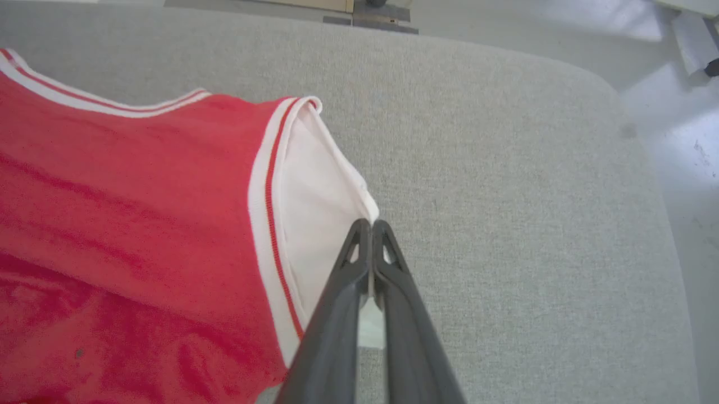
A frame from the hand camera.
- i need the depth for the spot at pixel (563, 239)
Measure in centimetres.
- I'd estimate 21.2 cm.
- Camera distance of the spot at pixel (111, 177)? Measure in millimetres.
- Maybe 156 mm.
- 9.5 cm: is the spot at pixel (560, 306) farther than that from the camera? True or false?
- true
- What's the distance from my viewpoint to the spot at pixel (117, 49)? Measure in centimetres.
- I'd say 21.2 cm.
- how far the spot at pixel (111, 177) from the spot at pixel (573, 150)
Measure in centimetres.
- Close to 34.4 cm.
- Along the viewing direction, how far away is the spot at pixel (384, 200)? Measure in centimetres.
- I'd estimate 19.6 cm.
